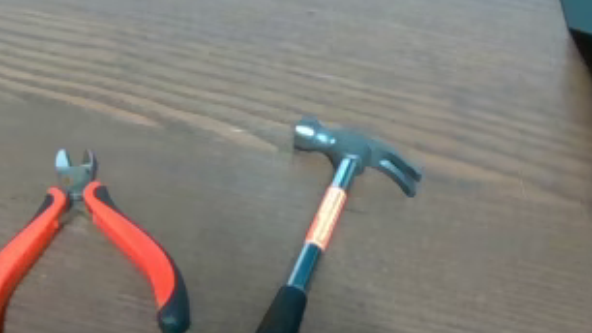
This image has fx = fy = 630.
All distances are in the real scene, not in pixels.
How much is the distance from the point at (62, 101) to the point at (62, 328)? 5.4 inches
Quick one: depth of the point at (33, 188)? 11.2 inches
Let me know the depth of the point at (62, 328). 9.4 inches
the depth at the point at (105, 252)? 10.5 inches
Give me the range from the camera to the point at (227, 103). 13.5 inches
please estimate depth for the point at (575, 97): 15.2 inches
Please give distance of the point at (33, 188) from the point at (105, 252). 2.0 inches
